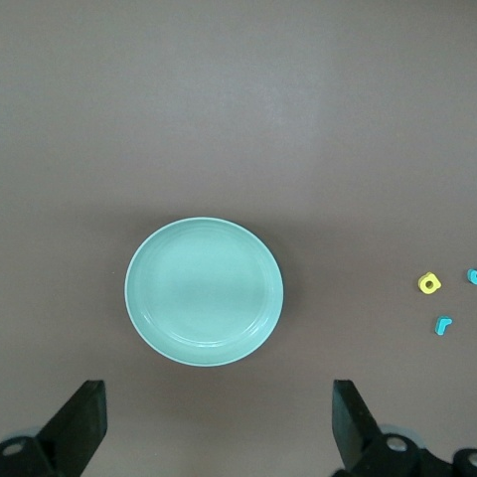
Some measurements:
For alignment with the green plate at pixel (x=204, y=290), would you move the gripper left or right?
left
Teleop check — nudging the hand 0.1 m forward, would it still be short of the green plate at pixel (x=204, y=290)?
yes
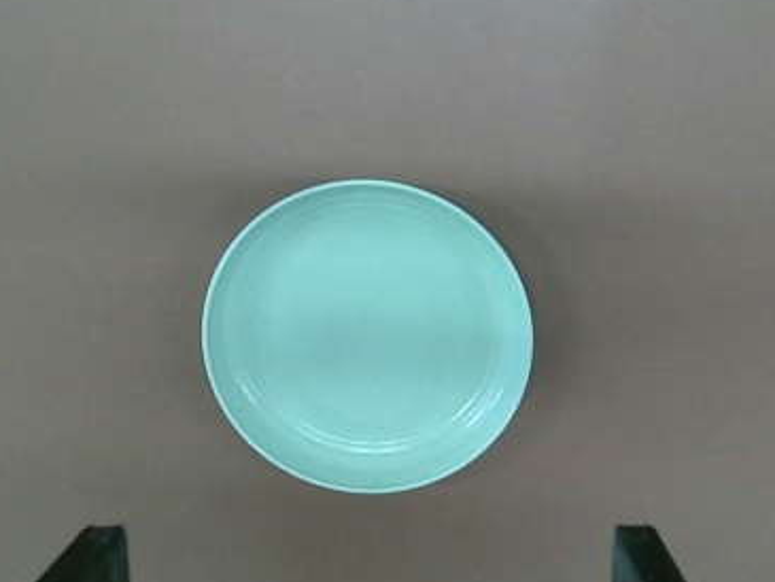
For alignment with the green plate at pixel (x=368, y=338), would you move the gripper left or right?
left
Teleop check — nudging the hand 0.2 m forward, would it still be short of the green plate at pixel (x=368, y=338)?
yes
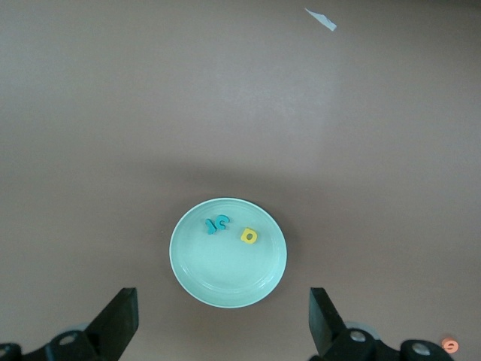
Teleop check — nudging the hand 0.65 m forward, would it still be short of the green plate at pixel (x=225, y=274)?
no
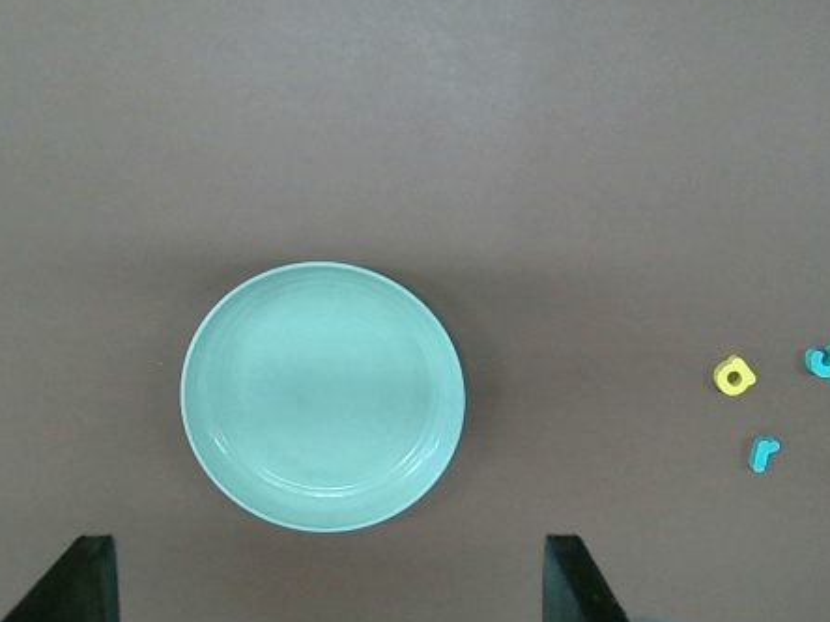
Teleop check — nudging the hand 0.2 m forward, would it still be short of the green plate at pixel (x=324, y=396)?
yes
